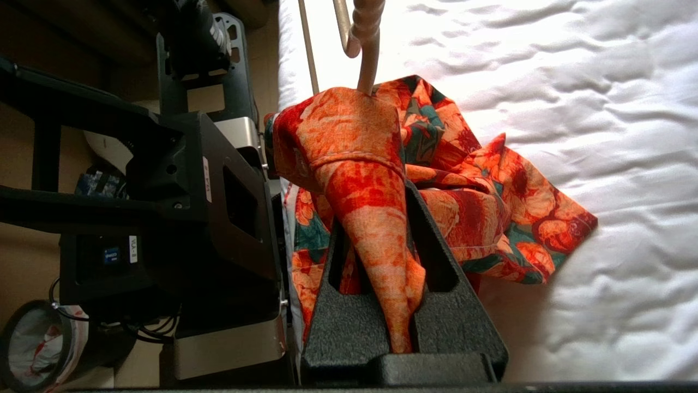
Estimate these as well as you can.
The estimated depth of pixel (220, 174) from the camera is 13.4 inches.
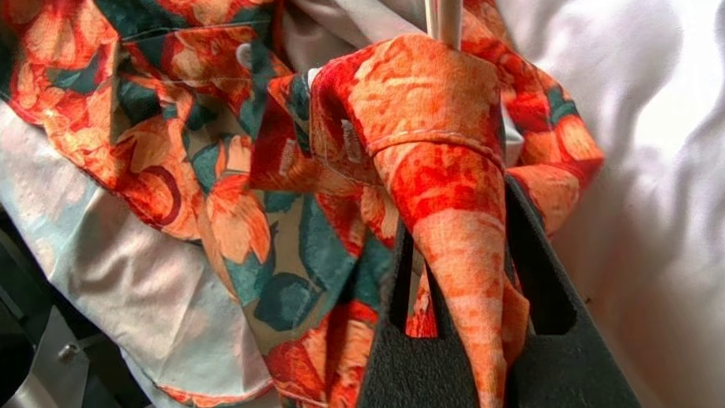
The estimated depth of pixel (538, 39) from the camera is 9.7 inches.
